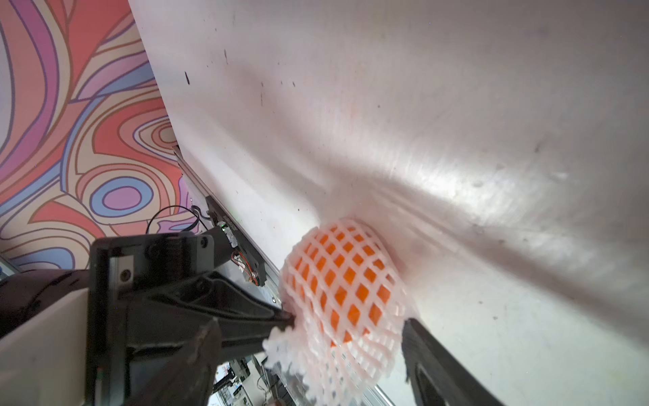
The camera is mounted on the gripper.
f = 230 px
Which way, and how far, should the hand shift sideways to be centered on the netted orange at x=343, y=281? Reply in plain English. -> 15 millimeters right, approximately.
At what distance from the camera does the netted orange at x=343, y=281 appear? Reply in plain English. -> That's 121 millimeters.
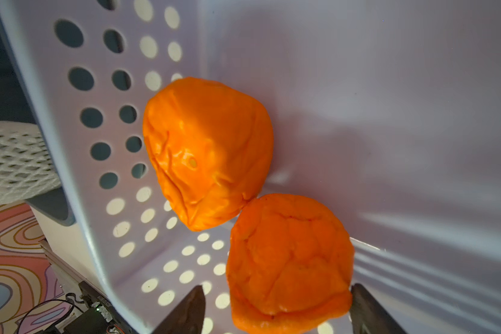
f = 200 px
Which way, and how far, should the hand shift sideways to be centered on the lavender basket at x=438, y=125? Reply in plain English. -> 70 millimeters right, approximately.
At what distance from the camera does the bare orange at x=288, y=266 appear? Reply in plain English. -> That's 87 millimeters.
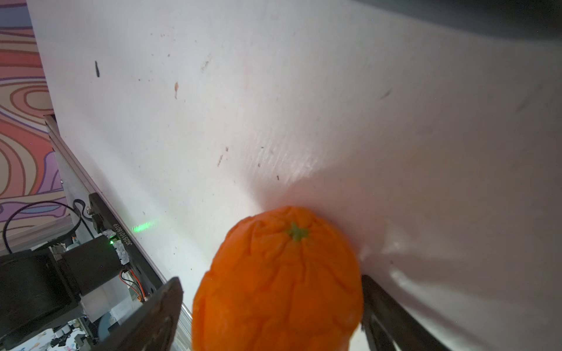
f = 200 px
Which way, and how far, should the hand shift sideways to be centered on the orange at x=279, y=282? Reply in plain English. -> 2 millimeters right, approximately.
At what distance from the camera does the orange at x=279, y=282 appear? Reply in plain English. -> That's 64 millimeters.
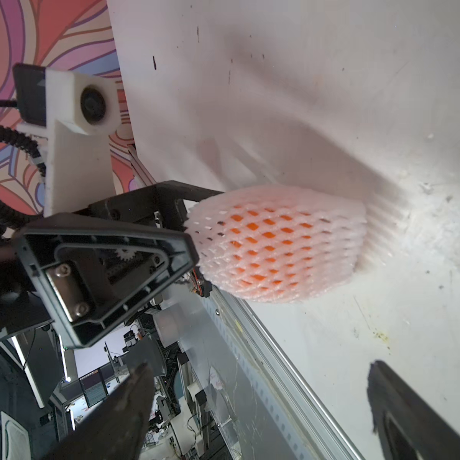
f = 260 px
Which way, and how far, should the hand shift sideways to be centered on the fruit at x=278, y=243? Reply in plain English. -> 6 millimeters right, approximately.
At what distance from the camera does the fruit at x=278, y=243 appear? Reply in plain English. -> That's 133 millimeters.
